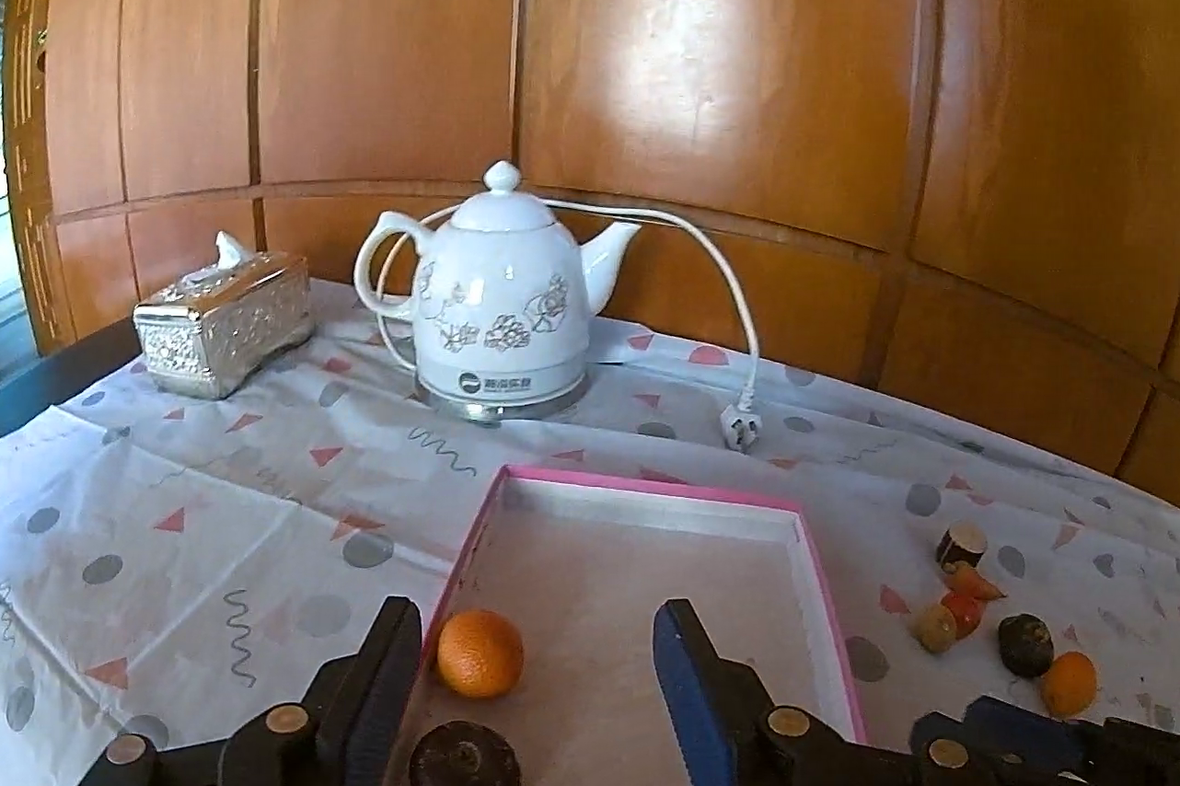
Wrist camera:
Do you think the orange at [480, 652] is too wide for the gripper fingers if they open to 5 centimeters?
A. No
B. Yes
A
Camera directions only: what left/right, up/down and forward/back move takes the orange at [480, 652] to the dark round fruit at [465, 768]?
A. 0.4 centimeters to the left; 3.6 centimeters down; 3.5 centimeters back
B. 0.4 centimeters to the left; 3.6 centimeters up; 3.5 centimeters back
A
